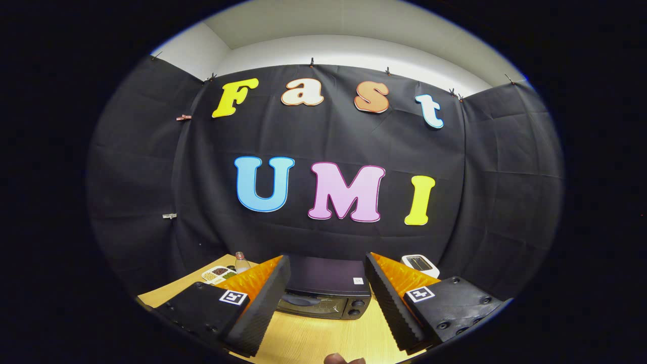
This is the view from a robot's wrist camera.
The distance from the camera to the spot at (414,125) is 80.5 cm.
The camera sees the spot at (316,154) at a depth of 79.1 cm.
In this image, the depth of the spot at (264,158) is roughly 78.6 cm.
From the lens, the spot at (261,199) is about 78.3 cm away.
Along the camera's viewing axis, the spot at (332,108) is 79.1 cm out.
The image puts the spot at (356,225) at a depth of 79.2 cm.
